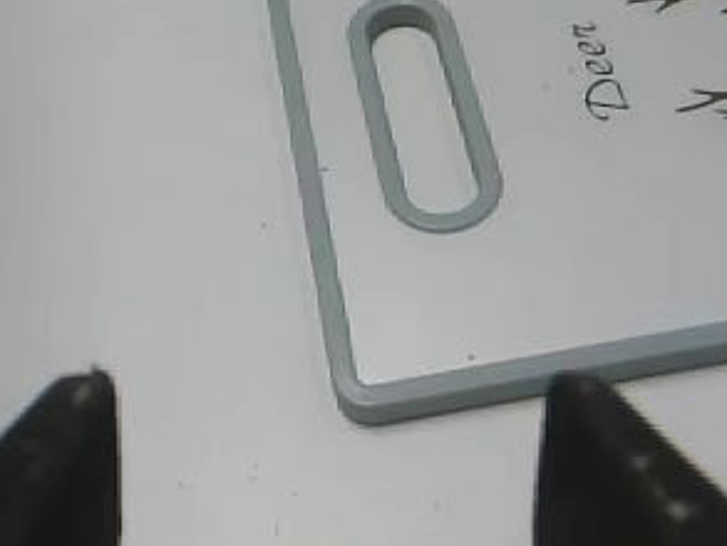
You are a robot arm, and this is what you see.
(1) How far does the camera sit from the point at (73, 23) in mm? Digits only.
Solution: 462
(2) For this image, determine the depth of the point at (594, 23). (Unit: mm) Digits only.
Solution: 438
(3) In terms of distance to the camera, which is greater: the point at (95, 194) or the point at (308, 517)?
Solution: point at (95, 194)
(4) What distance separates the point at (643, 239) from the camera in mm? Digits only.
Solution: 388
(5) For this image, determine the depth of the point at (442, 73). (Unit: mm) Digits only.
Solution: 433
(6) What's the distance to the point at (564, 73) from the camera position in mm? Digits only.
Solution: 426
